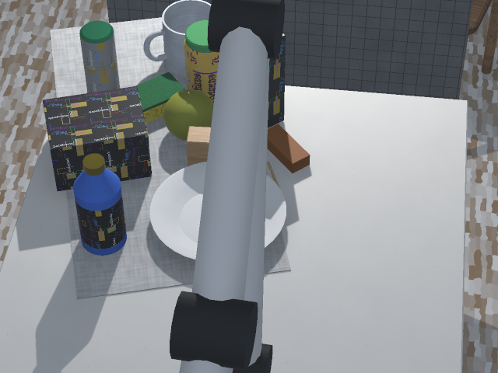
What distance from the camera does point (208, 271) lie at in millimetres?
1149

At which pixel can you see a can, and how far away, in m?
(99, 57), 2.028 m

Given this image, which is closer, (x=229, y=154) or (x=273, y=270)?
(x=229, y=154)

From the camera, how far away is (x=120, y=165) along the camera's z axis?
195.9cm

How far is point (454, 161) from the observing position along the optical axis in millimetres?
2012

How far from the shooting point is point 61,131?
1.931 meters

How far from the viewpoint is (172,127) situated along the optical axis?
2006 millimetres

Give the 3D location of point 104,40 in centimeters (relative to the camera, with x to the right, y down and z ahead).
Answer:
(-22.2, -22.5, 201.0)

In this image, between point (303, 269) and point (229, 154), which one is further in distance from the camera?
point (303, 269)

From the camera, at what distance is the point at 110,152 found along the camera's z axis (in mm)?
1935

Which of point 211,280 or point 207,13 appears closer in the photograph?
point 211,280

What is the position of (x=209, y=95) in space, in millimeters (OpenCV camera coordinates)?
(-62, -143, 2060)

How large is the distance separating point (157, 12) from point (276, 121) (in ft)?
1.693

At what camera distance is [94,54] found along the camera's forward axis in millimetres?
2024

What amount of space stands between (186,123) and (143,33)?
11.65 inches

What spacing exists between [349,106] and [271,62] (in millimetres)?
192

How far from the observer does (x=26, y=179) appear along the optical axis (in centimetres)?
329.4

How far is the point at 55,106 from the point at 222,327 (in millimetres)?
927

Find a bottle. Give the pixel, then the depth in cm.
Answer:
(99, 207), 181.1 cm
